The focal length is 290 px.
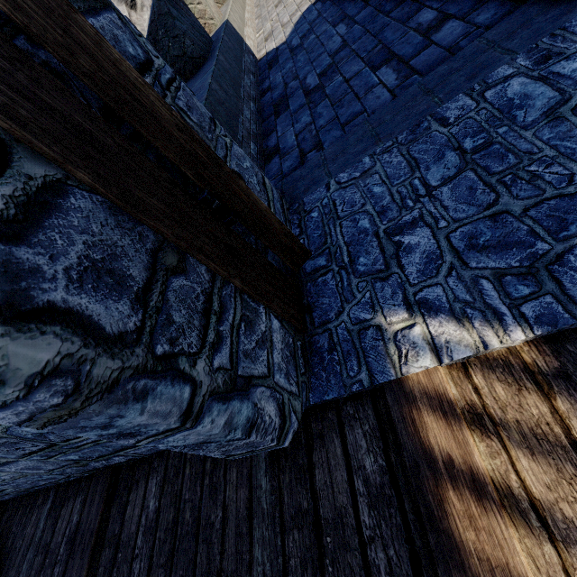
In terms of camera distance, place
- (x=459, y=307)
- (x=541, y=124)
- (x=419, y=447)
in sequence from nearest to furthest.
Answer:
(x=419, y=447), (x=459, y=307), (x=541, y=124)

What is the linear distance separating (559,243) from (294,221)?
196 centimetres

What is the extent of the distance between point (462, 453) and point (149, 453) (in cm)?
238

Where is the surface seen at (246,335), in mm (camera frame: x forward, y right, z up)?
(1456, -212, -239)

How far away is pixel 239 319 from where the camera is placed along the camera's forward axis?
1.47m

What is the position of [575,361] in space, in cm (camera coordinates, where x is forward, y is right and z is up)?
(120, 120, -30)

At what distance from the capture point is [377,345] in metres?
1.71

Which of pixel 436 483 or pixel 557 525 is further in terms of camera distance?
pixel 436 483

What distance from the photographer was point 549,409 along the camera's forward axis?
1.18 m

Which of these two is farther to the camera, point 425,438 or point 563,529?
point 425,438

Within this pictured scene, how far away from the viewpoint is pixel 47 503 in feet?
10.3

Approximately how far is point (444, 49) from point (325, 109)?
137 cm

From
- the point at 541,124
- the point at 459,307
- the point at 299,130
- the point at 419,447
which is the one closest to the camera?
the point at 419,447

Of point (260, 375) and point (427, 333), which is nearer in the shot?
point (260, 375)

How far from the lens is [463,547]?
43.8 inches

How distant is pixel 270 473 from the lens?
1769 millimetres

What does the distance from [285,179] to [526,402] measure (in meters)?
2.94

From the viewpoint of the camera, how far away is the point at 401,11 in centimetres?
375

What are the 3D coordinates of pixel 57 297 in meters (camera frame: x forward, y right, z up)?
(0.82, -0.65, -0.02)

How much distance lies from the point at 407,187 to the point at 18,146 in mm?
2173

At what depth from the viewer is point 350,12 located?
4891 mm

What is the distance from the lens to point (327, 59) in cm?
448

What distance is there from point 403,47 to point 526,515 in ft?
13.8
